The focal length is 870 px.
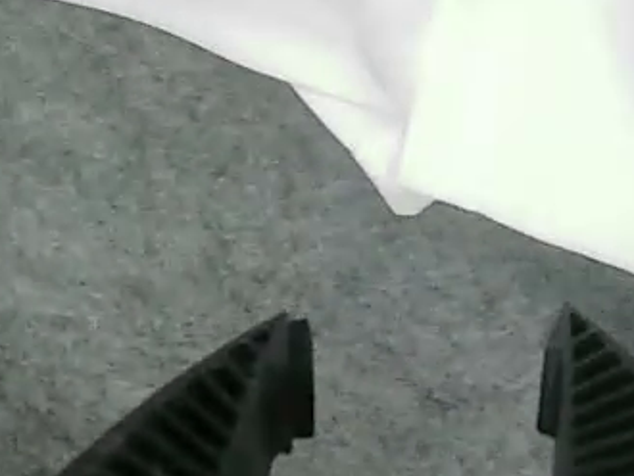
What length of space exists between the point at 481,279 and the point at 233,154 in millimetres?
65

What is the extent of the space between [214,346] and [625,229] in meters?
0.111

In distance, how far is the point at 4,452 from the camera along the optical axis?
239 millimetres

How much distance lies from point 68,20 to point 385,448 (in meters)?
0.131

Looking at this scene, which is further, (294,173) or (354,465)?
(354,465)

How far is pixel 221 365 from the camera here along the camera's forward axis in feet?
0.391

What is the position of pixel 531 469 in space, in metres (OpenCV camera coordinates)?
(0.057, 0.062, 0.230)

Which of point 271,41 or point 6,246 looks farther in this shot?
point 6,246

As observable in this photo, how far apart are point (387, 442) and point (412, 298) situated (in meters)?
0.045

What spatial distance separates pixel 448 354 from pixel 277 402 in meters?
0.101

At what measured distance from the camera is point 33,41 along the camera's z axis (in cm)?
18.6

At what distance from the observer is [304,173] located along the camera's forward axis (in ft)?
0.644

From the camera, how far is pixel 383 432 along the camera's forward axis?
0.749ft

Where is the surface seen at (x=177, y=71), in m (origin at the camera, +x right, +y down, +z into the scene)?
(-0.030, -0.036, 0.188)

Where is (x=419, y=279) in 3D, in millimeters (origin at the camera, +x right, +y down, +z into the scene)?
(25, 10, 207)

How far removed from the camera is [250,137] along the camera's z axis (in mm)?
193

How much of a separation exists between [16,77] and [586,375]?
0.136 m

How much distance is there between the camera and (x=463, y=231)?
20.0cm

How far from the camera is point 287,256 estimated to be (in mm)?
206

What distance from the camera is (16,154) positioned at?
19.9cm
